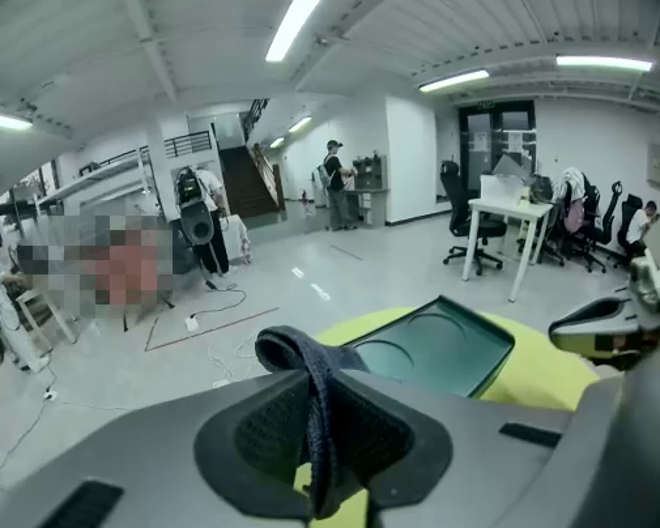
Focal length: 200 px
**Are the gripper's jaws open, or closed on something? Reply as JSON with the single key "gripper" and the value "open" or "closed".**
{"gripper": "closed"}

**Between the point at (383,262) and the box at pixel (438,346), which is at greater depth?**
The point at (383,262) sits farther back.

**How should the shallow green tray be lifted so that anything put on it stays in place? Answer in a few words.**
Keep it level, gripping the rim.

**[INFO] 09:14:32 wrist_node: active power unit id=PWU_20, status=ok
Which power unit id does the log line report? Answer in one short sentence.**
The power unit id is PWU_20.

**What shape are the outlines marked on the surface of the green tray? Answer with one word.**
Circular

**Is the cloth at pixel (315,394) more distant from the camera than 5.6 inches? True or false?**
false

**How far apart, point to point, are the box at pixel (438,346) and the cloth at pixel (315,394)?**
My estimate is 7.9 inches.

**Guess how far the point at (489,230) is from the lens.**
It's 69.3 inches away.

